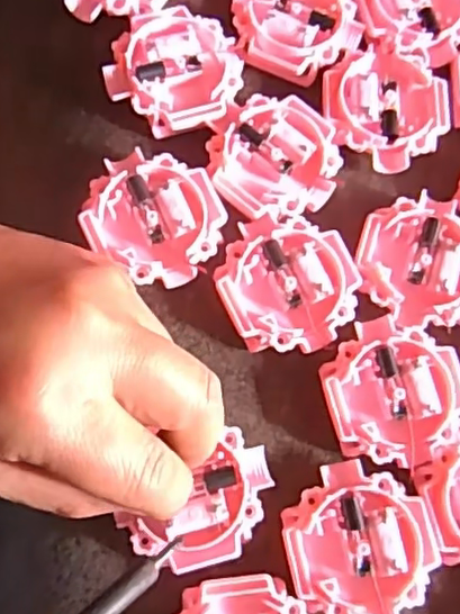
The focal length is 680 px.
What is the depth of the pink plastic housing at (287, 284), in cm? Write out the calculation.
Endpoints: (213, 281), (362, 281)
Physical span ≈ 5.8 cm
Span in pixels = 362 − 213 = 149 px
Distance from the camera = focal length × physical span / span in pixels = 680 × 5.8 / 149 = 26.5 cm
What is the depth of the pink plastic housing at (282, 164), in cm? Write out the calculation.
Endpoints: (208, 156), (342, 157)
Physical span ≈ 5.4 cm
Span in pixels = √((342 − 208)² + (157 − 156)²) = 134 px
Distance from the camera = focal length × physical span / span in pixels = 680 × 5.4 / 134 = 27.4 cm
